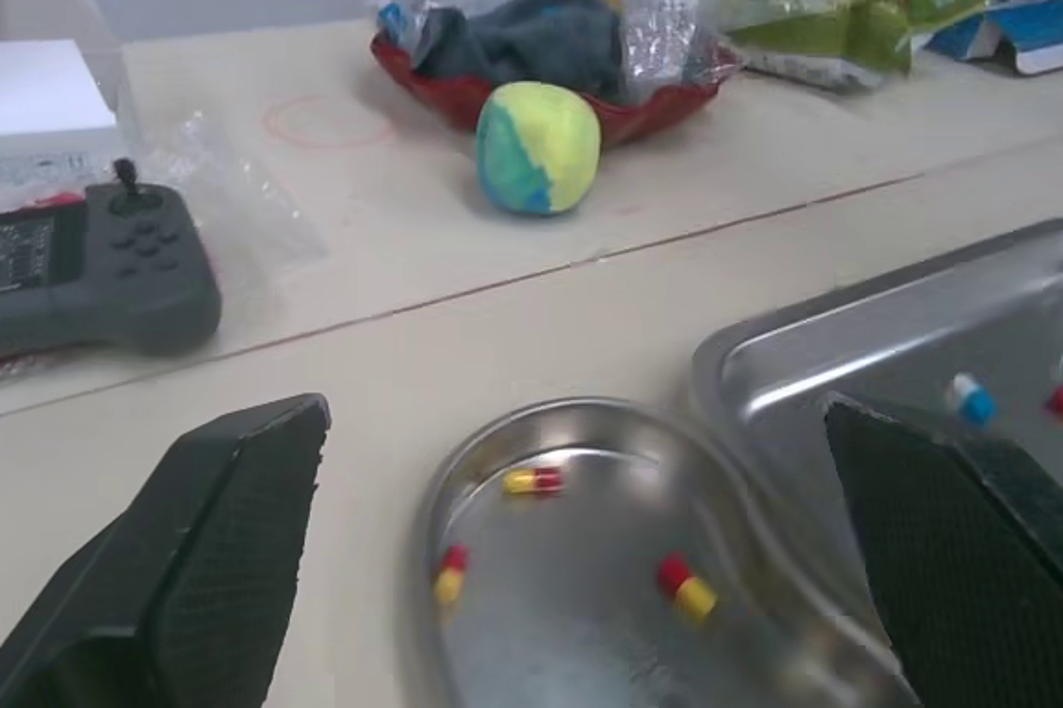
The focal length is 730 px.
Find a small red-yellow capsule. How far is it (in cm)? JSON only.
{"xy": [525, 480], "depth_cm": 25.0}
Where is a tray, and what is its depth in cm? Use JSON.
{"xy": [567, 672], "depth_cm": 20.6}
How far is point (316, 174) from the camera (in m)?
0.42
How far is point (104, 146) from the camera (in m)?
0.33
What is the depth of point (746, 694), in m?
0.20
